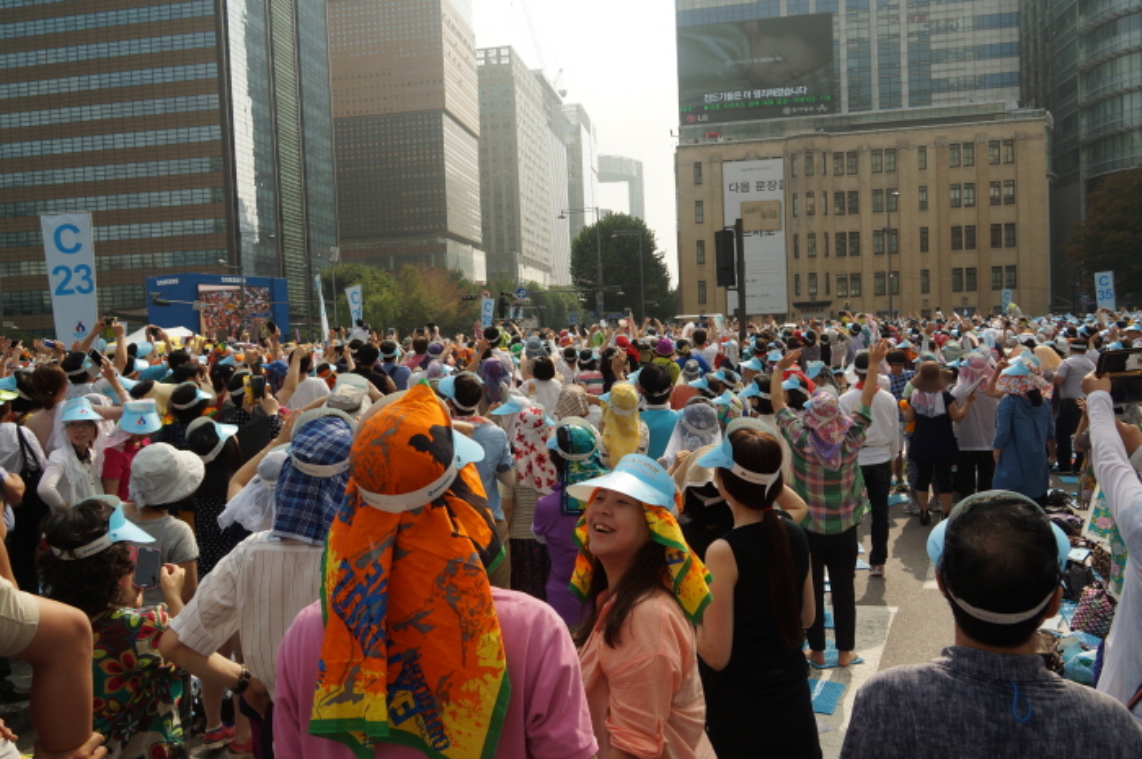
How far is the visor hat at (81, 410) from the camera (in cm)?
500.0
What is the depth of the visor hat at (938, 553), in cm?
148.0
